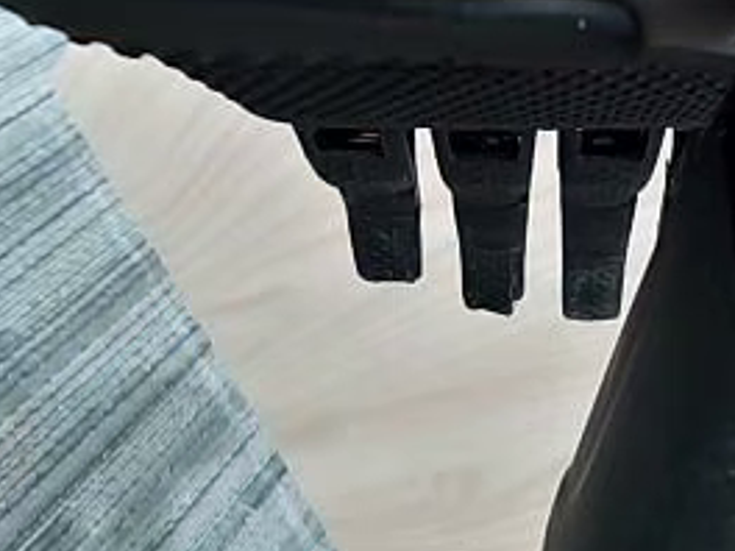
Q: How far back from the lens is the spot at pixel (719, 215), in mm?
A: It's about 48 mm away.
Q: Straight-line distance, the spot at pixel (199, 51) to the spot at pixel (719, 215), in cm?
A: It's about 3.9 cm.
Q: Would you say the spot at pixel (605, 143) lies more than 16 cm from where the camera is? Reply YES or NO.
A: NO.
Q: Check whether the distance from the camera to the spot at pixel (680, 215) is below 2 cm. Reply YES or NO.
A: NO.
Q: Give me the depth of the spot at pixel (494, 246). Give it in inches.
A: Looks like 6.2 in.
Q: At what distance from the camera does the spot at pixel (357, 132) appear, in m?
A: Approximately 0.151 m.
